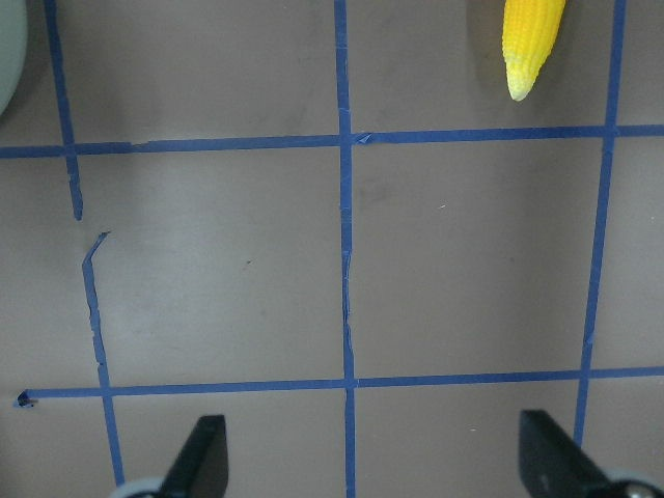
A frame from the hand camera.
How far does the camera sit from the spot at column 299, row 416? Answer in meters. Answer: It's 0.494 meters away.
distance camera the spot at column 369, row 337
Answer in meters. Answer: Looks like 0.474 meters.
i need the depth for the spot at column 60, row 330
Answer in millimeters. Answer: It's about 466 millimeters away.
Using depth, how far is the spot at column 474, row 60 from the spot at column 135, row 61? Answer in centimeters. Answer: Best guess: 29.0 centimeters.
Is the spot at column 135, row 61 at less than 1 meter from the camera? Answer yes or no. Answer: yes
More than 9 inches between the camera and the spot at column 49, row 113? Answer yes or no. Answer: yes
